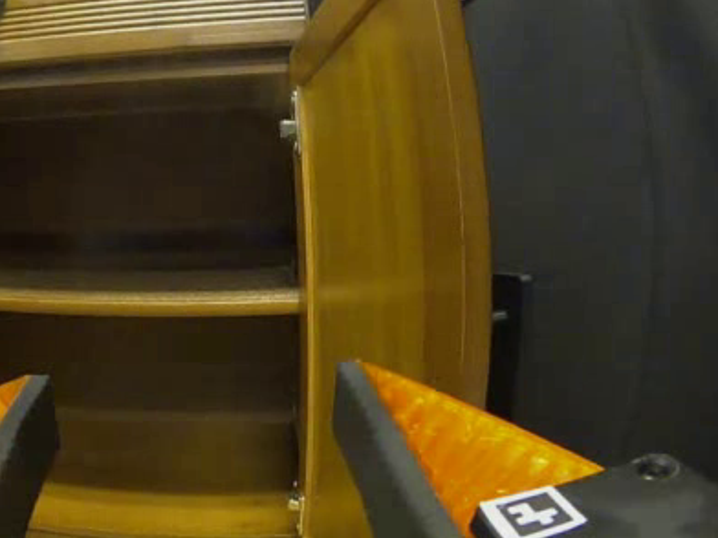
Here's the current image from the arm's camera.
Prompt: the depth at the point at <66, 207> in centimeters? A rough figure will do.
Response: 73cm

Prompt: What's the length of the vector from the point at <601, 123> to the point at <407, 108> in centimeters? A rough figure will do.
Response: 84cm

Prompt: Guess how far the point at <339, 8> is from the lens. (Unit: centimeters) A rough figure will do.
Response: 30cm

Prompt: Is the point at <123, 53> nearer to the camera than the point at <407, 108>, or the other way round?
Response: the point at <407, 108>

Prompt: Estimate depth: the point at <596, 196>. (Unit: centimeters) A rough figure will do.
Response: 96cm

Prompt: Let me check the distance from the point at <66, 207> to the point at <339, 8>. (Unit: centimeters) A rough figure will do.
Response: 58cm

Prompt: If I'm looking through this camera, how far away is the point at <601, 123> in centimeters? A rough figure will do.
Response: 95cm

Prompt: i need the depth for the point at <511, 216>
(Unit: centimeters) A rough figure will do.
Response: 95cm

